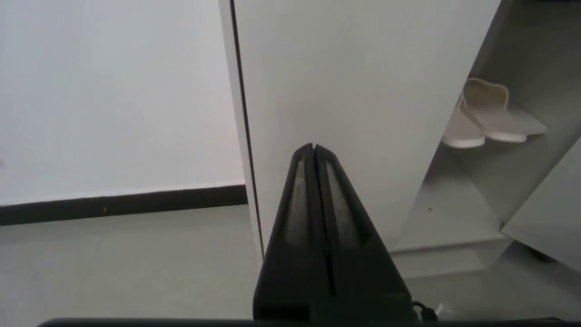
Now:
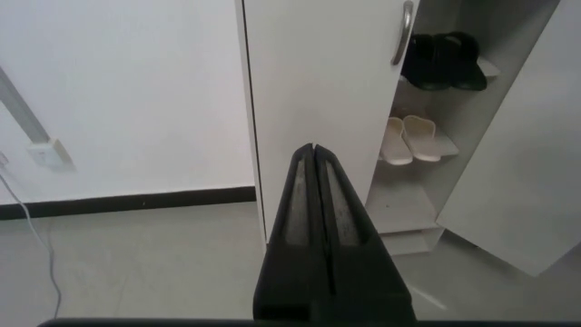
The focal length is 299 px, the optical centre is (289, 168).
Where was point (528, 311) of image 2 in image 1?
out of view
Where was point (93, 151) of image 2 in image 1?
[24, 137]
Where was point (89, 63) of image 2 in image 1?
out of view
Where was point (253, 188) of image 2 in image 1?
[245, 189]
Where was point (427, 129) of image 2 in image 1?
[495, 99]
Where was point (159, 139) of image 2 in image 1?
[115, 120]
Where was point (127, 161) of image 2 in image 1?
[75, 151]
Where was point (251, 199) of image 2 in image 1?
[243, 202]
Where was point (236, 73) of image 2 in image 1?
[215, 16]
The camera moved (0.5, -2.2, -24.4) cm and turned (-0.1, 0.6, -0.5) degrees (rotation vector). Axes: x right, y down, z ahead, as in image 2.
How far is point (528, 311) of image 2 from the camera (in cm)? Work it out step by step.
Same point in image 1: out of view, so can't triangulate
Depth ≈ 83.6 cm
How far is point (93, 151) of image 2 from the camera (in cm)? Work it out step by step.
Same point in image 1: (24, 137)
Lens distortion: small
Without the rotation = (24, 137) rotated by (0.1, -0.6, 0.5) degrees = (19, 134)
Disparity in x = 19 - 93 = -74 px
Pixels from centre = 19 - 289 = -270 px
Depth = (focal length * move right - pixels from centre * move ahead) / disparity = (299 * 0.5 - (-270) * (-24.4)) / (-74) = (149.5 - 6588) / (-74) = -6438.5 / (-74) = 87.0 cm
